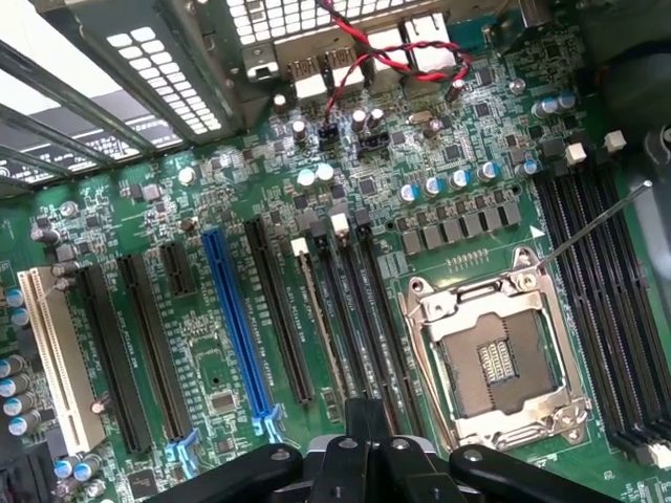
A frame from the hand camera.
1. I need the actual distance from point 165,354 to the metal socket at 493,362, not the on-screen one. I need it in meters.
About 0.160 m apart.
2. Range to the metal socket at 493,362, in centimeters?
I'd say 20.4 cm.
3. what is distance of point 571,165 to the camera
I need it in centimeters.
The depth is 19.2 cm.
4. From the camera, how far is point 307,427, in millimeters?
It's about 201 mm away.
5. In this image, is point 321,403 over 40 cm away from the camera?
No.
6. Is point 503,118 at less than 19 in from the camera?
Yes.
